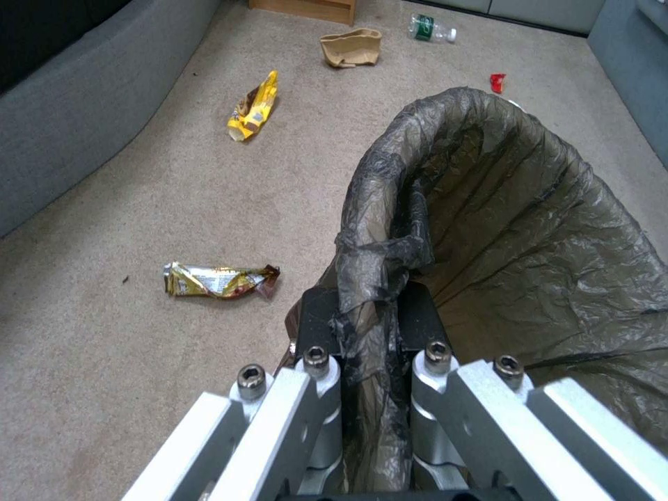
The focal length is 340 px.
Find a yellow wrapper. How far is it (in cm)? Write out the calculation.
Position in the image: (254, 108)
Edge pixels: (230, 136), (277, 88)
Size in pixels = √((277 - 230)² + (136 - 88)²) = 67 px
Actual size ≈ 16.2 cm
Distance = focal length × actual size / size in pixels = 340 × 16.2 / 67 = 82.2 cm
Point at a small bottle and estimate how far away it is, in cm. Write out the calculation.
Position in the image: (431, 29)
Edge pixels: (408, 25), (456, 32)
Size in pixels = √((456 - 408)² + (32 - 25)²) = 49 px
Actual size ≈ 17.5 cm
Distance = focal length × actual size / size in pixels = 340 × 17.5 / 49 = 121.4 cm
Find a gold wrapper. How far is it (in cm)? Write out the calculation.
Position in the image: (219, 280)
Edge pixels: (164, 279), (276, 283)
Size in pixels = √((276 - 164)² + (283 - 279)²) = 112 px
Actual size ≈ 18.2 cm
Distance = focal length × actual size / size in pixels = 340 × 18.2 / 112 = 55.2 cm
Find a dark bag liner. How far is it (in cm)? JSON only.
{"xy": [488, 209], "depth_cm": 20.2}
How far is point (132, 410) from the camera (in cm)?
46.3
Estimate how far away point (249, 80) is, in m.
0.944
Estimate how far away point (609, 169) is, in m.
0.893
